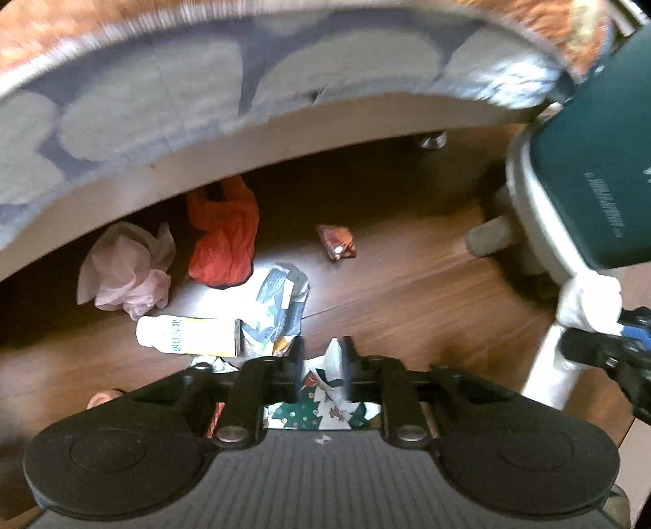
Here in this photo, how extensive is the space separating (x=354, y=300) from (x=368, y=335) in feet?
0.167

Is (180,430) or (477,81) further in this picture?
(477,81)

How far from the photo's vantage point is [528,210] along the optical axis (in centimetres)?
32.6

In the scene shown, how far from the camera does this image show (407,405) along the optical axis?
2.80 inches

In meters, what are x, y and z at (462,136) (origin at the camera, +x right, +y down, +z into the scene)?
(0.268, -0.262, 0.501)

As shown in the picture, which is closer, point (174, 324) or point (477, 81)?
point (477, 81)

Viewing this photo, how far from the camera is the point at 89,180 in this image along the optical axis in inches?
5.70

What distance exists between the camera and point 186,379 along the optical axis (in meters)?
0.084

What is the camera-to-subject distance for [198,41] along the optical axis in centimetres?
9.3

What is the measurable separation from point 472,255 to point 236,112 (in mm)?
424

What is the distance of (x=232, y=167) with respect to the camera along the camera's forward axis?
8.49 inches

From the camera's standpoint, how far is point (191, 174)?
0.200 meters

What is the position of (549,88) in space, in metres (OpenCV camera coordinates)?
(0.198, -0.161, 0.174)

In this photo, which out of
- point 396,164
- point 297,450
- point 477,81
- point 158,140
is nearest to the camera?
point 297,450

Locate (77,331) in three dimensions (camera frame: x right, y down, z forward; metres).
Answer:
(-0.378, 0.089, 0.351)

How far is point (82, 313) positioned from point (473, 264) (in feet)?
2.033

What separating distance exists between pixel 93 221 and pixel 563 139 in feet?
1.511

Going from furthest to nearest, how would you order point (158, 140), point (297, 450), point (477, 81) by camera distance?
point (477, 81) → point (158, 140) → point (297, 450)

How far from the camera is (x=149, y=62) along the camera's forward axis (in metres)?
0.091

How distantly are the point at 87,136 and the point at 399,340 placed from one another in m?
0.411

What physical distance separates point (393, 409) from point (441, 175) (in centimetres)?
48.9

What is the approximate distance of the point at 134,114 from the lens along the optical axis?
0.379ft

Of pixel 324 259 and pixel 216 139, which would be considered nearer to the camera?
pixel 216 139
